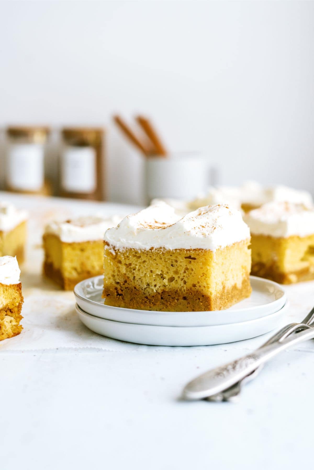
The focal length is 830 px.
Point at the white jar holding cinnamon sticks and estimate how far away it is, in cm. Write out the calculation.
Location: (176, 176)
Endpoints: (145, 180), (209, 172)
Size in pixels = sqrt((209 - 145)**2 + (180 - 172)**2) = 64 px
True size ~ 9.3 cm
Distance = focal length * true size / size in pixels = 830 * 9.3 / 64 = 120.6 cm
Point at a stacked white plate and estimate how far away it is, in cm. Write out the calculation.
Location: (183, 323)
Endpoints: (79, 317), (283, 317)
Size in pixels = 283 - 79 = 204 px
True size ~ 14.1 cm
Distance = focal length * true size / size in pixels = 830 * 14.1 / 204 = 57.4 cm
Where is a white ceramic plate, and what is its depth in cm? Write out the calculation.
Location: (236, 313)
Endpoints: (79, 306), (285, 302)
Size in pixels = sqrt((285 - 79)**2 + (306 - 302)**2) = 206 px
True size ~ 14.4 cm
Distance = focal length * true size / size in pixels = 830 * 14.4 / 206 = 58.0 cm
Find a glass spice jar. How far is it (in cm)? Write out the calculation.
Location: (82, 163)
Endpoints: (81, 198), (82, 127)
Size in pixels = sqrt((82 - 81)**2 + (198 - 127)**2) = 71 px
True size ~ 10.4 cm
Distance = focal length * true size / size in pixels = 830 * 10.4 / 71 = 121.6 cm
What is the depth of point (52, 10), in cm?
129.3
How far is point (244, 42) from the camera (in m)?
1.270
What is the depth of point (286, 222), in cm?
76.0
